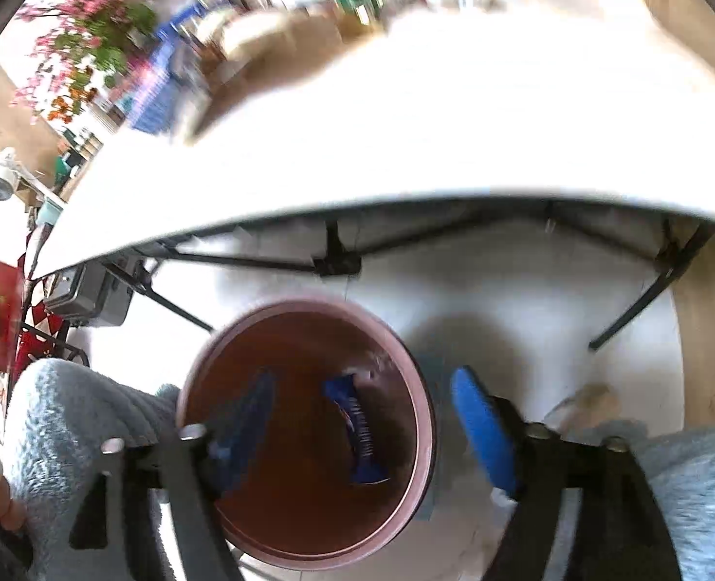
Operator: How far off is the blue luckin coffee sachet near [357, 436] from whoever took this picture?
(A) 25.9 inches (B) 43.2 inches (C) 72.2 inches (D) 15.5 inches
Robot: D
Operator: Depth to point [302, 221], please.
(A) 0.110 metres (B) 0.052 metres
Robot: A
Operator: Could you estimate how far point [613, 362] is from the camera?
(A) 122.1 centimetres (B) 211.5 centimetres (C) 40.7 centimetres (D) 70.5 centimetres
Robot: C
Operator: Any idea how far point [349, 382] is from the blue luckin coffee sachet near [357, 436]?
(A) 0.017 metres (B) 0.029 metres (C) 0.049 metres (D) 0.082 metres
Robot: D
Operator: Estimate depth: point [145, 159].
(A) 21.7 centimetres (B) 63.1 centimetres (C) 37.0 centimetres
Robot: A
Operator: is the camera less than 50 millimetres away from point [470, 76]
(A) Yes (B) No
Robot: B
